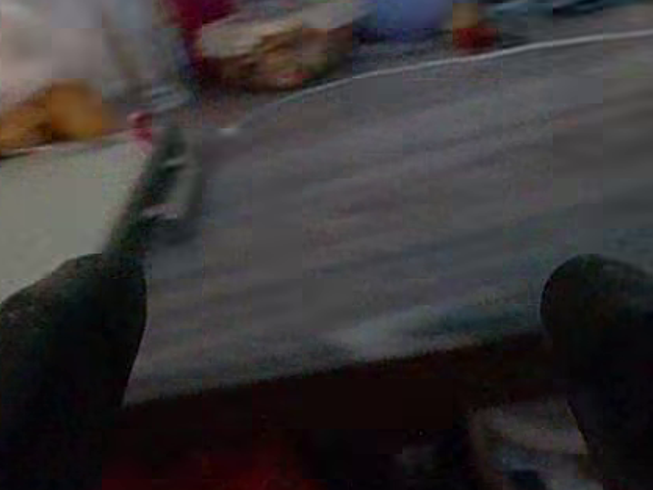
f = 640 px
* **the spot at (x=505, y=171) depth value:** 354 millimeters
* **estimated 3D distance, the spot at (x=559, y=356) to the spot at (x=505, y=171):** 269 millimeters
* **direct distance the spot at (x=32, y=464)–the spot at (x=105, y=334):** 23 millimeters
* **the spot at (x=321, y=291) camera distance:** 306 millimeters
* **estimated depth of the spot at (x=559, y=356):** 98 millimeters
